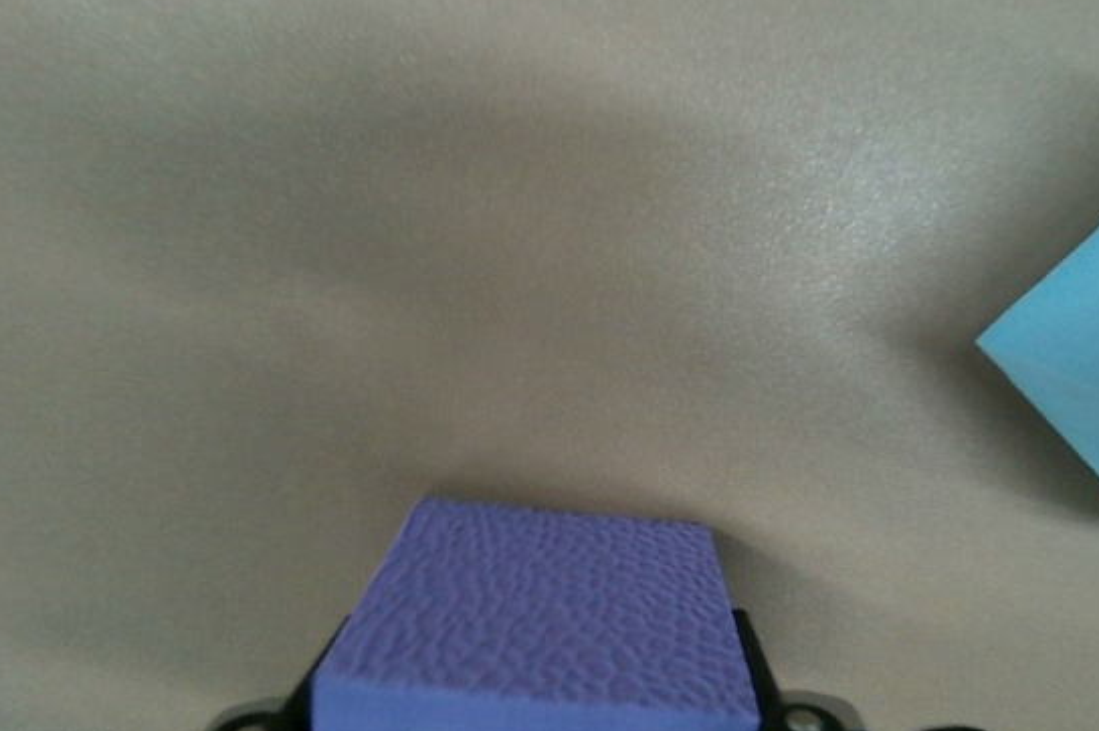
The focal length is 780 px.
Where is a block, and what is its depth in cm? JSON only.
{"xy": [534, 677], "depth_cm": 10.7}
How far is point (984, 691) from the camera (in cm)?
16.6
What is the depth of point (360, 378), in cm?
15.3
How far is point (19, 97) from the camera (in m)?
0.142
